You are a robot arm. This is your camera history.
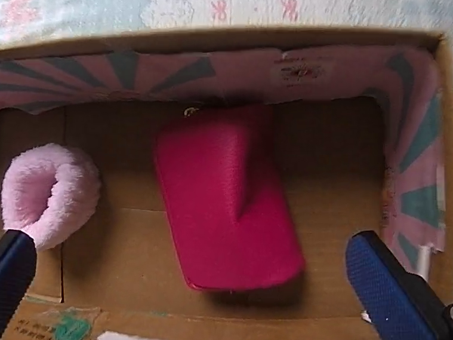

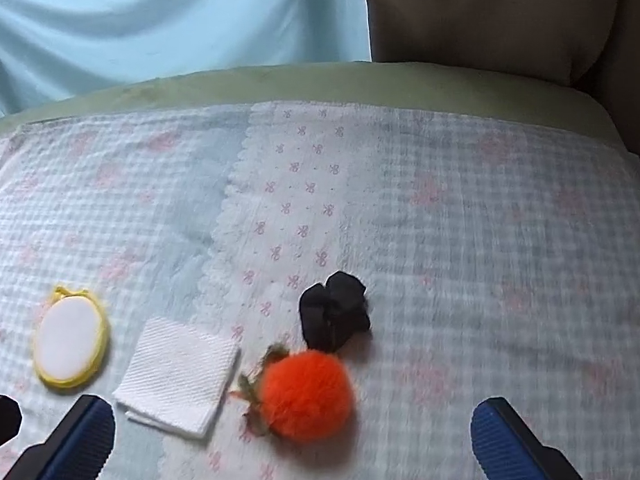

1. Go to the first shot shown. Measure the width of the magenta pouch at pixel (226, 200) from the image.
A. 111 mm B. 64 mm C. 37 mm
B.
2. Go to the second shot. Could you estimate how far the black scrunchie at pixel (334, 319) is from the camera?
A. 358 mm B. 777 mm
A.
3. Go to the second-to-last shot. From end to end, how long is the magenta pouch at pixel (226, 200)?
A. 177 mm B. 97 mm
B.
